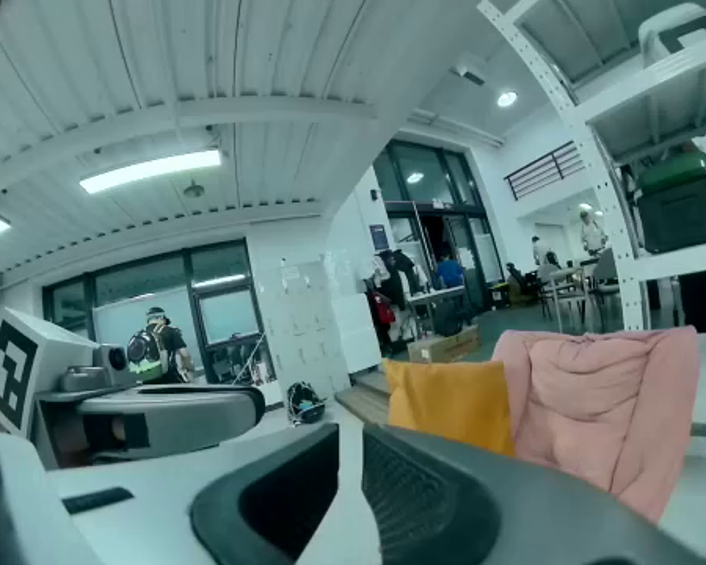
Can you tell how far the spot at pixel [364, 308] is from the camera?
Depth: 308.0 cm.
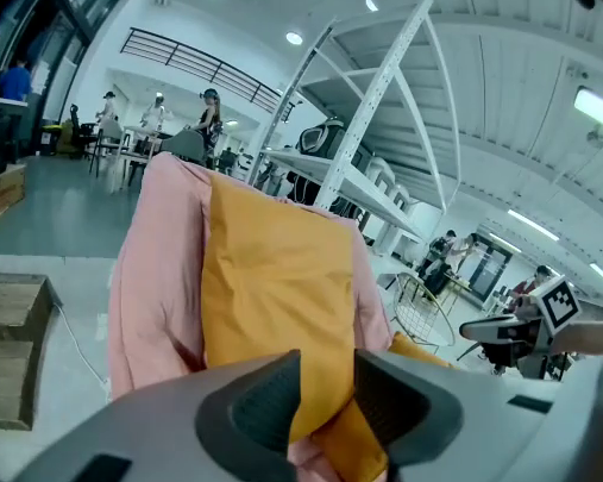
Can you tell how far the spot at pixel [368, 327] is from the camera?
Depth: 44.6 cm.
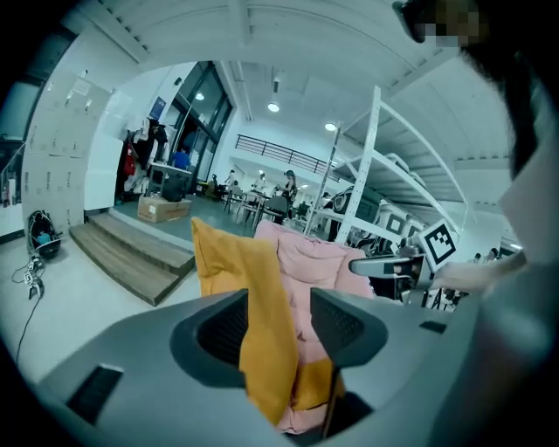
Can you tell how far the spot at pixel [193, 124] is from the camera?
Depth: 296.3 cm.
